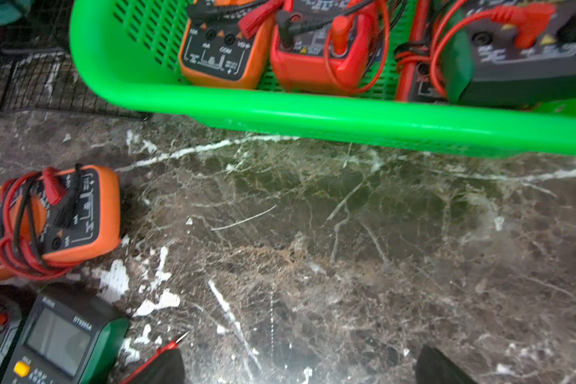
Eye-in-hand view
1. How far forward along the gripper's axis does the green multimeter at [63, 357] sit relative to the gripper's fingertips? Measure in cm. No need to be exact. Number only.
8
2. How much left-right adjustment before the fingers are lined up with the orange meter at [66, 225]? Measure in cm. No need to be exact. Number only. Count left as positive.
20
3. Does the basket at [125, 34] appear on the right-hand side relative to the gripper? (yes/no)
no
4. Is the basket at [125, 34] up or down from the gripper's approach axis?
up
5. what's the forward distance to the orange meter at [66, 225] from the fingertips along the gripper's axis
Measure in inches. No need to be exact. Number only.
5
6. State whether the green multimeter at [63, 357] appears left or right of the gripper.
left
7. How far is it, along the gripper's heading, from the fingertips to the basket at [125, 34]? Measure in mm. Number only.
170
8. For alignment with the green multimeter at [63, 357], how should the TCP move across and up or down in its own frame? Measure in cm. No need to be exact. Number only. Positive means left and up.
[21, -11]
